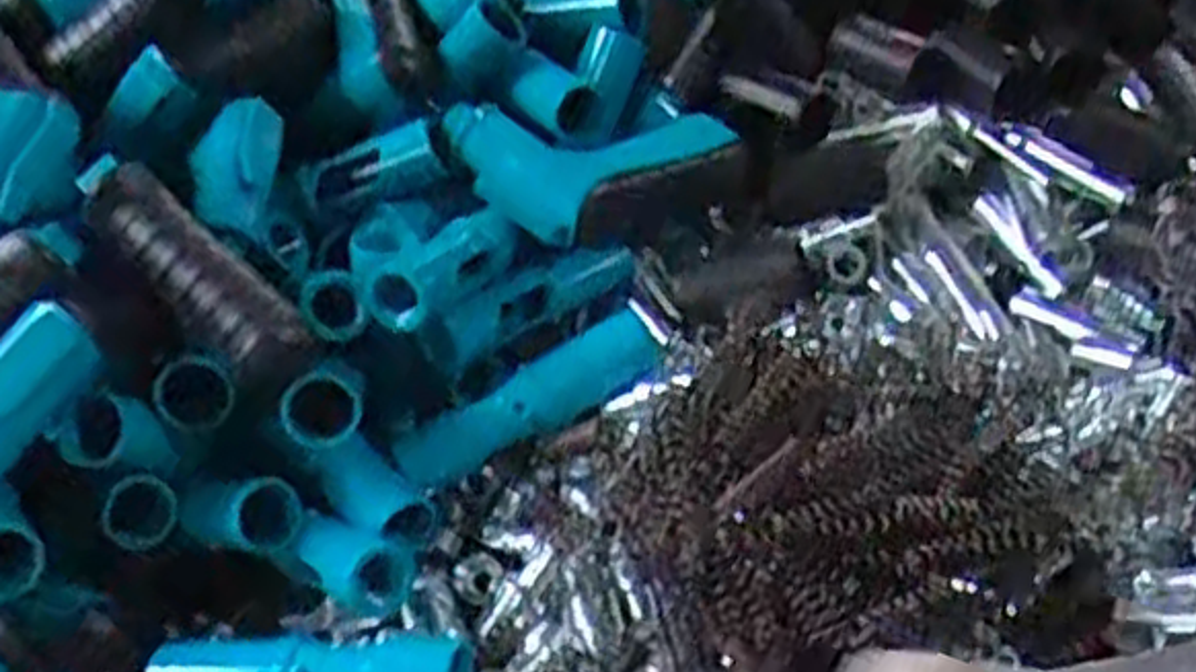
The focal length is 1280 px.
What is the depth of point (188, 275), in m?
0.499
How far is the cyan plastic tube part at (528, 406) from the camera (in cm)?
55.7
